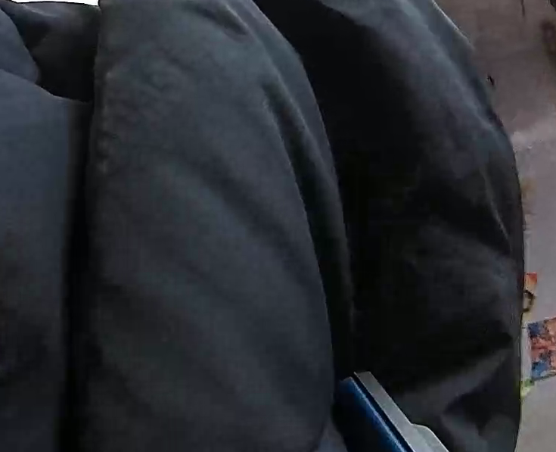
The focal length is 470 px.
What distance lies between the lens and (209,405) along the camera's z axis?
65 millimetres

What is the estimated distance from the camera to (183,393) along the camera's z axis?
0.064m

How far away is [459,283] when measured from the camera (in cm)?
11.9

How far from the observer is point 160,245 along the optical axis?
0.069 metres

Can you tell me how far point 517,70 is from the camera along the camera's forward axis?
212.6 cm

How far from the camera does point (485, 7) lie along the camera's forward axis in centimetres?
177.0
